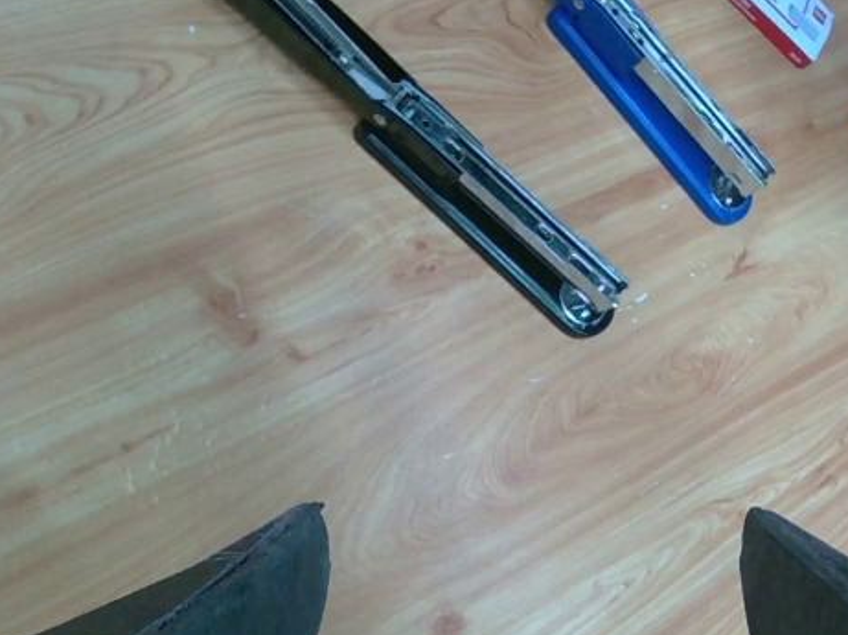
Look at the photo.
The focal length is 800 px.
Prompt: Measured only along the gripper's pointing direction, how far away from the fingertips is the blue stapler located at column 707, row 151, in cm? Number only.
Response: 31.0

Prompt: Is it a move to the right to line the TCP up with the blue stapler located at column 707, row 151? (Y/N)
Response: Y

